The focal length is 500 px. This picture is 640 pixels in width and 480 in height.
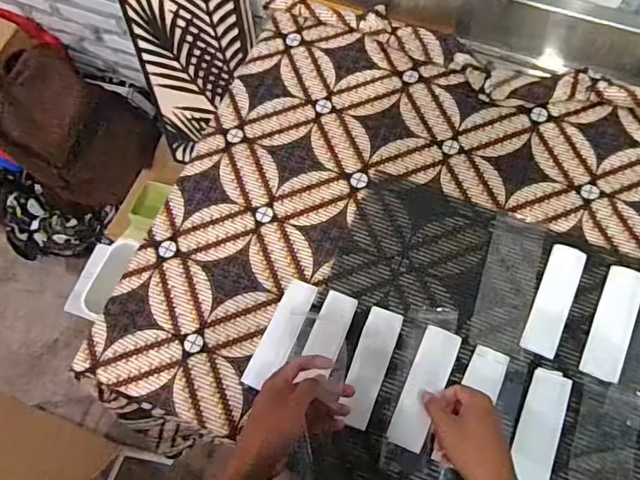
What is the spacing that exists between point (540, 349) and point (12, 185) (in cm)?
156.1

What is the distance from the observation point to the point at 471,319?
659 millimetres

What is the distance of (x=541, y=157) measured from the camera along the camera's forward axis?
0.77m

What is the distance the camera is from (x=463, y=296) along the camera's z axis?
26.62 inches

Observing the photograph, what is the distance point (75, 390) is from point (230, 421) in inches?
50.14

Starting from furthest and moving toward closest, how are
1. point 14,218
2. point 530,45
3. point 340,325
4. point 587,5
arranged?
point 14,218 > point 530,45 > point 587,5 > point 340,325

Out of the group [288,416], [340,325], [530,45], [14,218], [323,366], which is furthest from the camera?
[14,218]

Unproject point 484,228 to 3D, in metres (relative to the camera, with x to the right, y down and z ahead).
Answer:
(0.240, -0.014, 0.719)

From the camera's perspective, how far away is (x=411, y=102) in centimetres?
82.0

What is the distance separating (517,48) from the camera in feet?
2.82

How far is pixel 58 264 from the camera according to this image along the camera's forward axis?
5.623 feet

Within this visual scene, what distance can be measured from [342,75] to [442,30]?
0.19 meters

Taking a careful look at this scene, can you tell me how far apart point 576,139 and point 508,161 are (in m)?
0.11

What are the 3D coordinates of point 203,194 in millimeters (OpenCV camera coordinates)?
(-177, -68, 779)

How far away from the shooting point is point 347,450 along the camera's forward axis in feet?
1.98

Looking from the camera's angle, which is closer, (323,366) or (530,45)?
(323,366)

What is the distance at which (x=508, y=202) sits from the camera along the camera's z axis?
0.73m

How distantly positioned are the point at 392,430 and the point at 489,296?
0.733 ft

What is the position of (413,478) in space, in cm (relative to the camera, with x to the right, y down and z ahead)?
(11.4, 28.8, 58.4)

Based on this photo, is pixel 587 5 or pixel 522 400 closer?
pixel 522 400

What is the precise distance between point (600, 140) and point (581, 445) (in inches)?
17.94

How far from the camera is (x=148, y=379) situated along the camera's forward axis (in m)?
0.67

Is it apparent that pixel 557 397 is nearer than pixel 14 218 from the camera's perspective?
Yes
